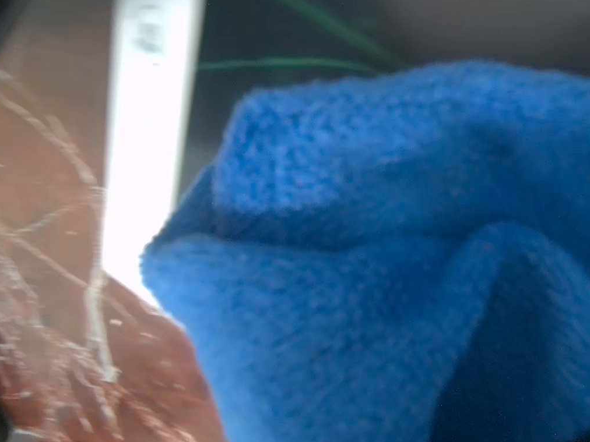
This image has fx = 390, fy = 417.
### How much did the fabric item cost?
The photo can't tell me that.

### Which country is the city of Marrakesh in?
Marrakesh is in Morocco.

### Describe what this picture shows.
A fuzzy blue cloth lies over a dark panel with green lines and a white edge, beside a brown surface with pale, marble-like veins.

### When you look at this photo, can you tell me which of the two, the screen seen at (292, 31) or the point at (165, 368), is positioned farther away from the camera that took it?
point at (165, 368)

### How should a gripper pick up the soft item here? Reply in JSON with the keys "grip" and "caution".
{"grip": "pinch a raised fold gently and lift slowly", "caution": "avoid pressing or scraping the panel underneath"}

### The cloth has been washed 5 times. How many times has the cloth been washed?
5 times

